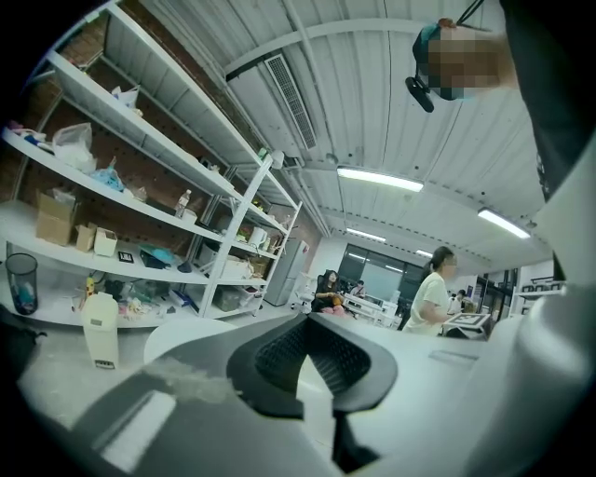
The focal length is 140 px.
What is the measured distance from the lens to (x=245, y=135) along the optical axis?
1.572m

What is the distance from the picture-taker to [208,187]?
1245mm

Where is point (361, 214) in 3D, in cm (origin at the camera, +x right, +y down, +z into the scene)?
(160.7, -73.2, 361.8)

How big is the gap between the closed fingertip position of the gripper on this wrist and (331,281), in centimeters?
232.9

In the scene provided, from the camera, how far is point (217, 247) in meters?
1.558

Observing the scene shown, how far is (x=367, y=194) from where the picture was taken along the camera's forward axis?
270.7 cm

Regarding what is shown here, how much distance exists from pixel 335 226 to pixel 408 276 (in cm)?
346.6

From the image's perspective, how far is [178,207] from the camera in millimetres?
811

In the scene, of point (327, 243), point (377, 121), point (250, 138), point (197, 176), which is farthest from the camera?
point (327, 243)

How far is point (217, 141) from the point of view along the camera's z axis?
3.568ft

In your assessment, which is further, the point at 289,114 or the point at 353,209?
the point at 353,209

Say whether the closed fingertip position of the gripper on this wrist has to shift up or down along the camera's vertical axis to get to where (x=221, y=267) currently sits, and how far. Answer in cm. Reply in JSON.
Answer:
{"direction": "down", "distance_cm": 19.6}

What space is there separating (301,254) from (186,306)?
7.335 ft

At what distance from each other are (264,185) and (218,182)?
2.940ft

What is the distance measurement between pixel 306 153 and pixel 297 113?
0.951 metres

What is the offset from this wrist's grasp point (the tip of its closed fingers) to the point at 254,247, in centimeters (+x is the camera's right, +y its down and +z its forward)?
(-57.3, 1.5, 149.0)

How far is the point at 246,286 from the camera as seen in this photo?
1.784m

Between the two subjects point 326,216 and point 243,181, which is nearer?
point 243,181

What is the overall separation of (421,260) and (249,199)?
6224 millimetres

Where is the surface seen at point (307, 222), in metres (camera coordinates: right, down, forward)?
(0.155, -0.589, 4.215)

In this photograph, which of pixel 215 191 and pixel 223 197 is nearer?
pixel 215 191

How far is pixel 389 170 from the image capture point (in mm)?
1863

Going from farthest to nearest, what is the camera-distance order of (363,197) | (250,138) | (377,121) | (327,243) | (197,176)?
(327,243)
(363,197)
(250,138)
(377,121)
(197,176)

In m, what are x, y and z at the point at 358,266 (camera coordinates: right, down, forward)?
(2.153, 0.971, 5.117)

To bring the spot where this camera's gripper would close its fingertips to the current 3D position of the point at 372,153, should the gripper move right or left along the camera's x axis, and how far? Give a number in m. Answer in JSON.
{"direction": "right", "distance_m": 0.996}

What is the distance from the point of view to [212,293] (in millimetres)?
1169

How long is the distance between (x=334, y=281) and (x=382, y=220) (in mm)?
2314
